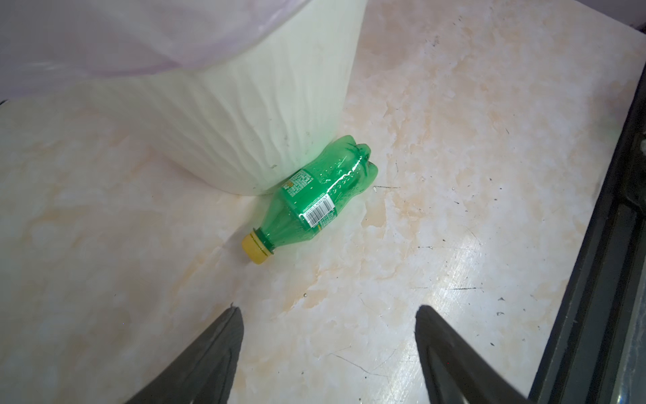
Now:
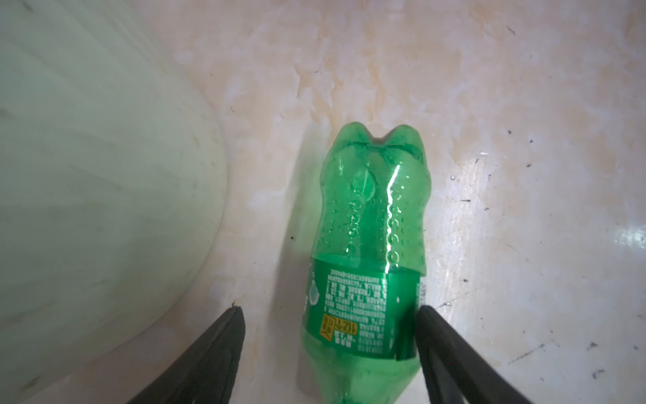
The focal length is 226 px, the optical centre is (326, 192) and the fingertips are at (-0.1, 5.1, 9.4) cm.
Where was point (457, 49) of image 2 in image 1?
[475, 128]
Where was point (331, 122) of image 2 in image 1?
[397, 136]
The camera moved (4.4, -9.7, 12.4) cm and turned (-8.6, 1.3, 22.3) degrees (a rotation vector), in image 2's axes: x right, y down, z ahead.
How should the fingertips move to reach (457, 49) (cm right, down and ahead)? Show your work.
Same point in image 1: (475, 128)
Lens distortion: small, but non-square pixels can throw off triangulation
Estimated depth ≈ 18.0 cm
Right of the camera ≈ 10.4 cm
Down from the camera ≈ -10.6 cm
Offset = (right, down, depth) - fingertips = (10.4, -10.6, 18.0) - (-0.1, 5.1, 9.4) = (10.5, -15.7, 8.6) cm
Between the fingers? no
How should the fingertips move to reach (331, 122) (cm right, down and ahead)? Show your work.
Same point in image 1: (397, 136)
Lens distortion: small
With the camera's turn undone = (397, 136) rotated by (8.6, -1.3, -22.3) degrees = (361, 76)
Shift in y = 76 - 122 = -46 px
Pixels from centre = 76 - 192 = -116 px
Depth = (focal length × move down - pixels from centre × move ahead) / shift = (226 × (-9.7) - (-116) × 12.4) / (-46) = (-2192.2 - (-1438.4)) / (-46) = -753.8 / (-46) = 16.4 cm
Right of the camera ≈ 0.4 cm
Down from the camera ≈ -4.7 cm
Offset = (right, down, depth) - fingertips = (0.4, -4.7, 16.4) - (-0.1, 5.1, 9.4) = (0.5, -9.8, 7.0) cm
Between the fingers? no
